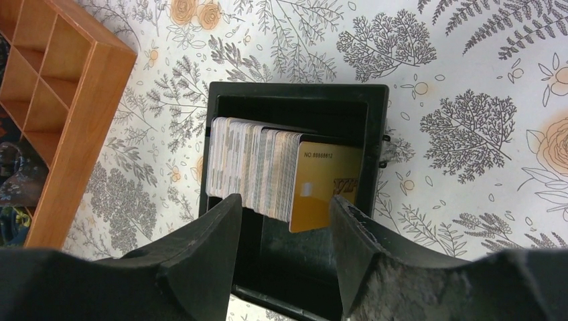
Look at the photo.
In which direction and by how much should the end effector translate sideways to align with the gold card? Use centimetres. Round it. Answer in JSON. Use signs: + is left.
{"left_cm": -3}
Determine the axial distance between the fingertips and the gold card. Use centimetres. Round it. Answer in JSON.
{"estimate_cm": 3}
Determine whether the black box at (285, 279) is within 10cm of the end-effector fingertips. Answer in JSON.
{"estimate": false}
